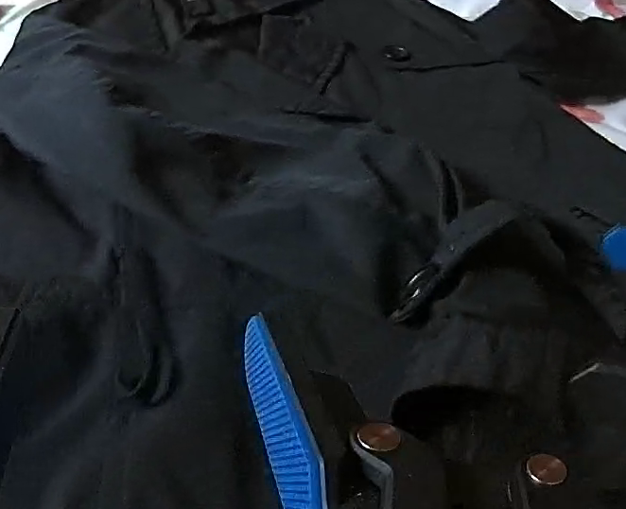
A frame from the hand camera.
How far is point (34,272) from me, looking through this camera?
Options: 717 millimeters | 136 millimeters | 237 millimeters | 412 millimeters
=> 237 millimeters
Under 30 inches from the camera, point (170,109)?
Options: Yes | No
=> Yes
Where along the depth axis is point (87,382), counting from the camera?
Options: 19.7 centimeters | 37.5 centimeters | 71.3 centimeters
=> 19.7 centimeters
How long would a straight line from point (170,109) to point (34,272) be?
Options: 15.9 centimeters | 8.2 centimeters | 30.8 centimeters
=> 15.9 centimeters
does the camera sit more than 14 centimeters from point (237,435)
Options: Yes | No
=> Yes
